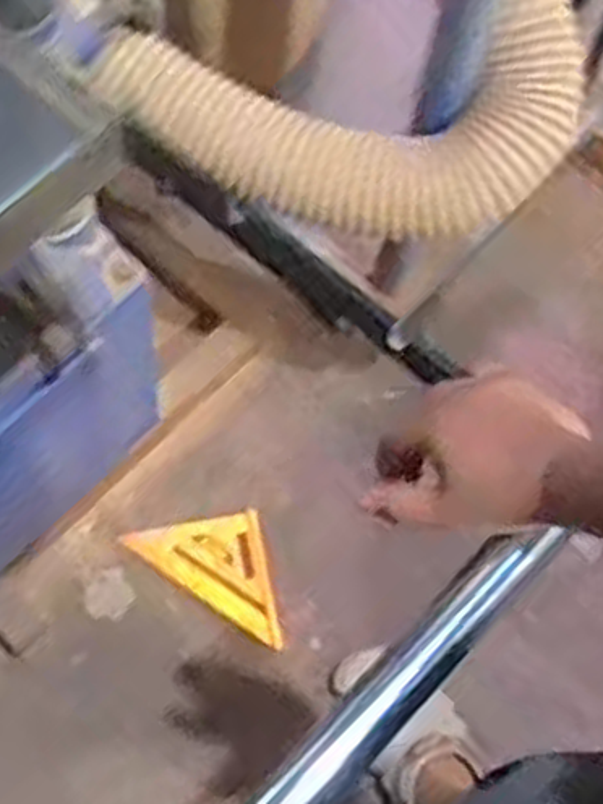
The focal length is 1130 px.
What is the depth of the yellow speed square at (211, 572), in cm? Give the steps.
Edge pixels: (250, 509), (277, 651)
Real size ≈ 18.5 cm
Size in pixels = sqrt((277 - 250)^2 + (651 - 509)^2) = 145 px
Depth = focal length * real size / size in pixels = 1130 * 18.5 / 145 = 144.2 cm
